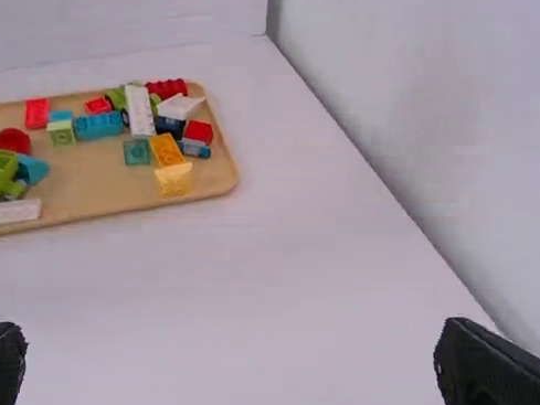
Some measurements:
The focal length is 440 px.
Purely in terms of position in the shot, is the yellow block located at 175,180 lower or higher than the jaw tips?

Higher.

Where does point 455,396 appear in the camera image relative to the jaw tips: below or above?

Below.

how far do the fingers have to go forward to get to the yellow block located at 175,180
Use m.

0.41 metres.

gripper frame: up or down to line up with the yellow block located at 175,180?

Down.

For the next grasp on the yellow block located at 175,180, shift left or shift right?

Left.

